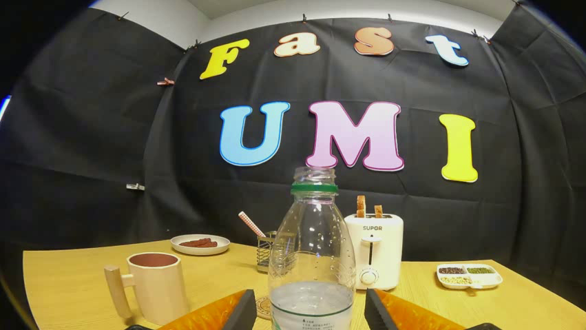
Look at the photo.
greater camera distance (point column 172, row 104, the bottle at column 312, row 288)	point column 172, row 104
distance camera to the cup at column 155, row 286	21.1 centimeters
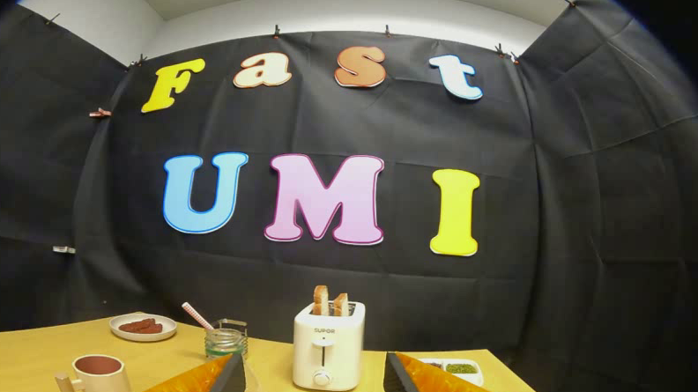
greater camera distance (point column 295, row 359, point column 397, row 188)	point column 397, row 188
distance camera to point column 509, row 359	68.8 centimeters
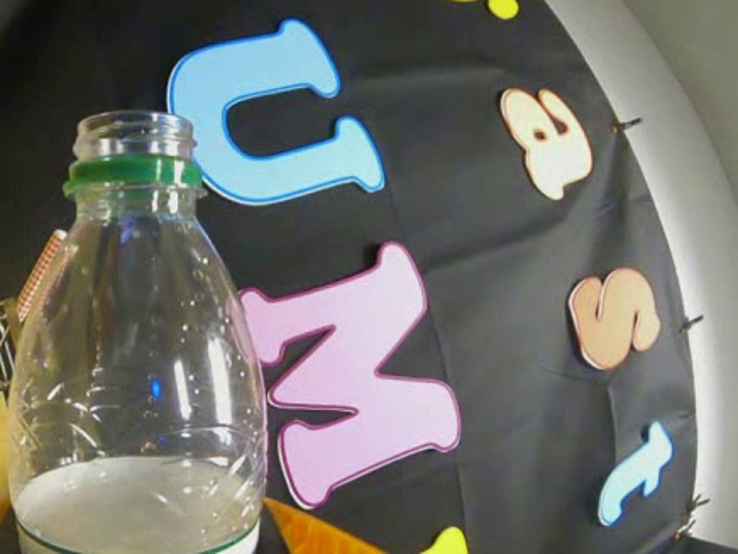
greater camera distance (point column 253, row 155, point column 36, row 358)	point column 253, row 155
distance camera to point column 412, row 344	83.4 centimeters
